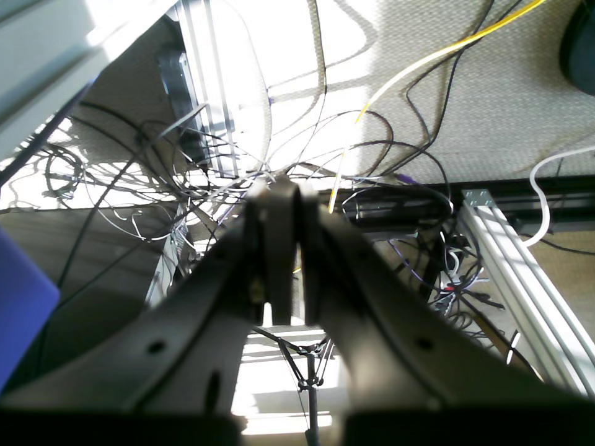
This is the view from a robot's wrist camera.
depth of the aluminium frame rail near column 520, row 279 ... 0.61 m
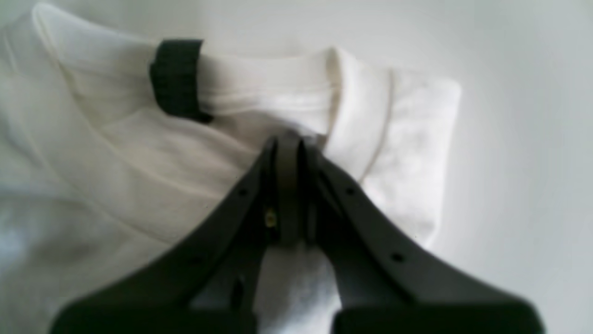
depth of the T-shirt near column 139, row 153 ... 0.13 m
